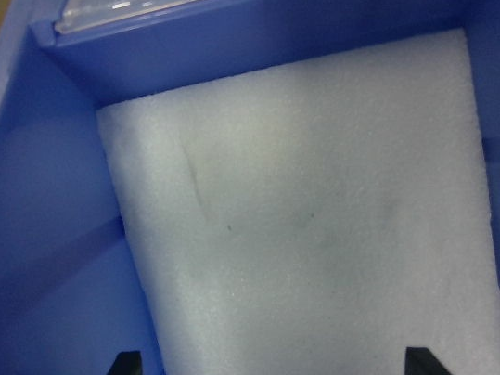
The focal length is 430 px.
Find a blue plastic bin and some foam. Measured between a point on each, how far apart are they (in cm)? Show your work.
Blue plastic bin: pixel (41, 301), depth ~ 14.0 cm
Foam: pixel (304, 208), depth ~ 20.7 cm
Difference across the image ~ 10.1 cm
Depth difference = 20.7 - 14.0 = 6.7 cm
Straight-line distance = sqrt(difference across the image**2 + depth difference**2) = sqrt(10.1**2 + 6.7**2) = 12.1 cm
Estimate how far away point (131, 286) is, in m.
0.209
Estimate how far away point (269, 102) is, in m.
0.203
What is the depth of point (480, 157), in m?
0.201
